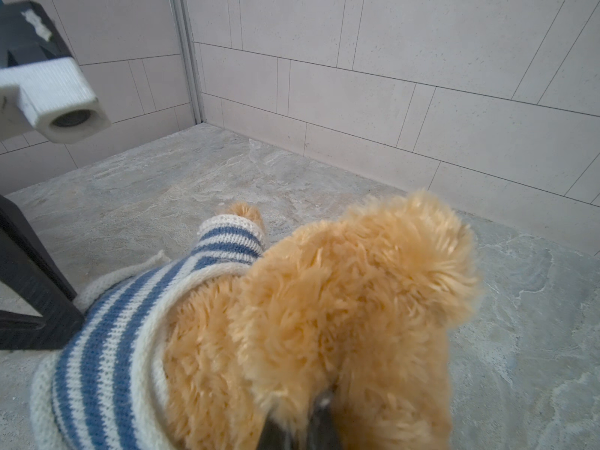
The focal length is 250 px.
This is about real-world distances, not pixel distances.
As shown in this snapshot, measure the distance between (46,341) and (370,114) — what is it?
62.0 cm

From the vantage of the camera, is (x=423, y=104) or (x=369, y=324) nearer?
(x=369, y=324)

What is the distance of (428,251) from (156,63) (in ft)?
2.85

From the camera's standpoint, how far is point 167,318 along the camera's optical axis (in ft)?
0.33

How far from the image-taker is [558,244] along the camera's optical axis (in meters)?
0.49

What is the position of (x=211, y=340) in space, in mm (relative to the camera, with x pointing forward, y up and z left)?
(91, -40, 33)

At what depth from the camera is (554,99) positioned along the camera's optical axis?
0.43 metres

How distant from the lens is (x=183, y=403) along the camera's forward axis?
0.280 ft

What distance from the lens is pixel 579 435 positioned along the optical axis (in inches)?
10.15

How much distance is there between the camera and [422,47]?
49.3 cm

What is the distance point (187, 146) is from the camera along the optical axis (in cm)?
69.1

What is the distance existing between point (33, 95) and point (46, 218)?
478 millimetres

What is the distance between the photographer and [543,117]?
1.475ft

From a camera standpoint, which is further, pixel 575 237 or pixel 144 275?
pixel 575 237

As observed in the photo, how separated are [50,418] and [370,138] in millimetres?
639

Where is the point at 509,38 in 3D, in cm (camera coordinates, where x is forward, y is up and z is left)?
(43.2, 27.4, -33.0)

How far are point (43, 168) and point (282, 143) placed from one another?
571 millimetres

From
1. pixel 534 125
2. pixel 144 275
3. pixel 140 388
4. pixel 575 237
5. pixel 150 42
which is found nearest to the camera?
pixel 140 388

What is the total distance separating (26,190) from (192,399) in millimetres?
668

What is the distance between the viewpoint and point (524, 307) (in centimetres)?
37.5

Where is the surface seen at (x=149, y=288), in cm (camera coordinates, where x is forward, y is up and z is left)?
(11.0, -2.7, 6.8)

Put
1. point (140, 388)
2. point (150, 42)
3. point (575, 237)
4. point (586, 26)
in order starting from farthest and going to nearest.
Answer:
point (150, 42) → point (575, 237) → point (586, 26) → point (140, 388)

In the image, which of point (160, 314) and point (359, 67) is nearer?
point (160, 314)
